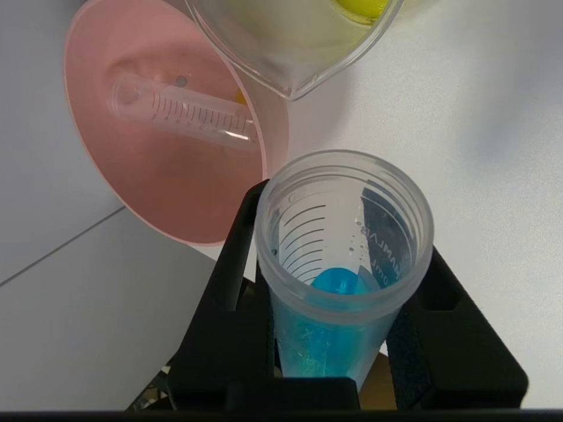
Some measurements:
Input: Give me the direct distance from the pink bowl seen at [164, 193] to the point at [30, 80]. Reply in plain English.
Output: About 13.0 centimeters, straight-line.
Input: How far into the scene is the pink bowl seen at [164, 193], counting from the camera? Reply in plain English.
Output: The camera is 27.8 centimeters from the pink bowl seen at [164, 193].
Input: Could you tell me how far apart the point at [404, 104] and the point at [55, 374] really are? Reply in plain English.
Output: Looks like 46.7 centimeters.
Input: What's the z-distance of the point at [55, 374] from the camera? Reply in plain English.
Output: Looks like 43.6 centimeters.
Input: Give the range difference of the point at [34, 395] relative to the point at [162, 55]. Reply in plain English.
Output: The point at [34, 395] sits 16.6 centimeters further back.
